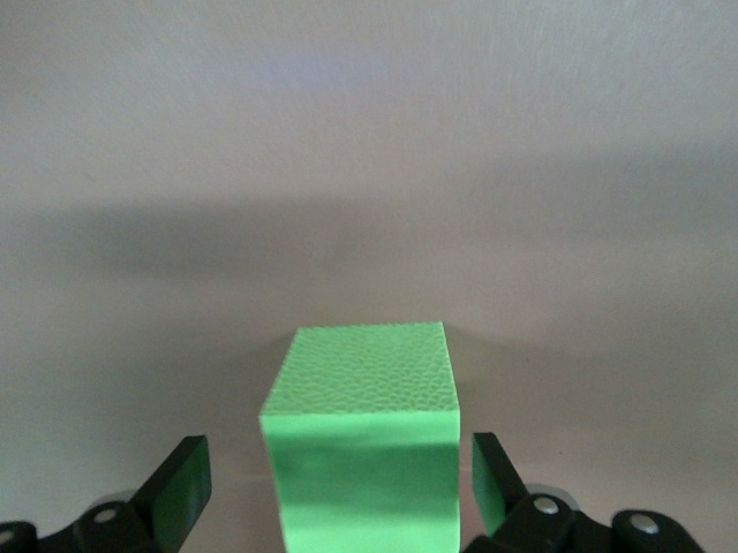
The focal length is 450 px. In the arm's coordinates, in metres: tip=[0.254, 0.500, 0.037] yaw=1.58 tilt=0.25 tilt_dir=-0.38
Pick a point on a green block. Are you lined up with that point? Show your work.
Green block: pixel (362, 442)
Going straight down, the gripper lands at: (342, 440)
Gap right in the image: about 0.011 m
Gap up in the image: about 0.021 m
Image right, in the arm's axes = (cos(yaw), sin(yaw)) = (cos(1.58), sin(1.58)) = (-0.009, 1.000)
Image up, in the arm's axes = (-sin(yaw), cos(yaw)) = (-1.000, -0.009)
Move = gap right * image right + gap up * image up = 0.011 * (-0.009, 1.000) + 0.021 * (-1.000, -0.009) = (-0.021, 0.011) m
Target = tip + move = (0.254, 0.500) + (-0.021, 0.011) = (0.233, 0.511) m
Distance to move = sqrt((-0.021)^2 + 0.011^2) = 0.024 m
Lined up (within 0.02 m)? 0.024 >= 0.02, so no
